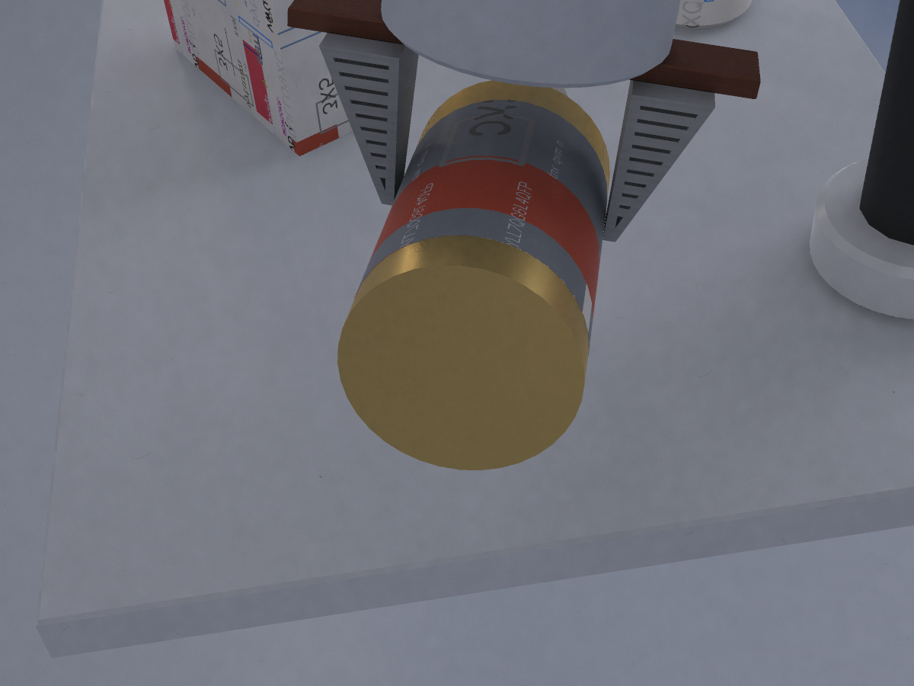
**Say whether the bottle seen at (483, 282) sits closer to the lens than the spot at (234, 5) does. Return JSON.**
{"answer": true}

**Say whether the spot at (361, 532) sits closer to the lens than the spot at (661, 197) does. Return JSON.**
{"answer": true}

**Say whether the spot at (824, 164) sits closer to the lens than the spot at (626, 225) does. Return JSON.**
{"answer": false}

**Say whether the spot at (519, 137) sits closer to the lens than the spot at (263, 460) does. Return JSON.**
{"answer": true}

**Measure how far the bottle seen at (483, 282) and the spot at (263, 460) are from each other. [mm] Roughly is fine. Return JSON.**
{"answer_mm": 345}

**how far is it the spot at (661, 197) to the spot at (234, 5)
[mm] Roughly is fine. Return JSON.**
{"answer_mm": 283}

